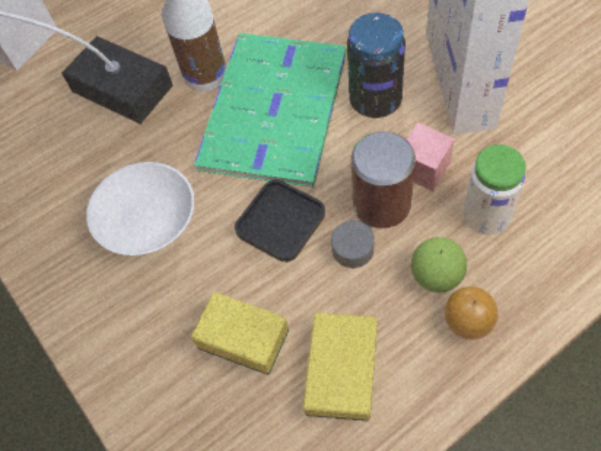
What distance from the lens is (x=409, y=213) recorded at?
0.905 metres

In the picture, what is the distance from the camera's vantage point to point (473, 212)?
2.781 feet

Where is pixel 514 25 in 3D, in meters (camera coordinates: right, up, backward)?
(0.236, 0.221, -0.784)

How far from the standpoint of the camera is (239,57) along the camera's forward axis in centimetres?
103.3

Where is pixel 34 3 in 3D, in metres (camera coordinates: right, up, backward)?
(-0.370, 0.310, -1.043)

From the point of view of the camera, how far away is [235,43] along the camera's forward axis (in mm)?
1047

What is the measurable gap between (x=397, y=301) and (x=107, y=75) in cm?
49.6

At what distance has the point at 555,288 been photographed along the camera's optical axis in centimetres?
83.9

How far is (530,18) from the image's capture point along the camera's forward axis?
104.3 centimetres

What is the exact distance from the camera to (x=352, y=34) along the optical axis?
0.881m

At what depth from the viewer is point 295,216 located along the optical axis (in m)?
0.913

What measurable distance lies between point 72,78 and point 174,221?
0.839ft

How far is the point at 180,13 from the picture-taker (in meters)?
0.910

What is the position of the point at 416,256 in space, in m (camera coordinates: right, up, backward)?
(0.133, -0.035, -0.823)

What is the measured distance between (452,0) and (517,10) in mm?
103
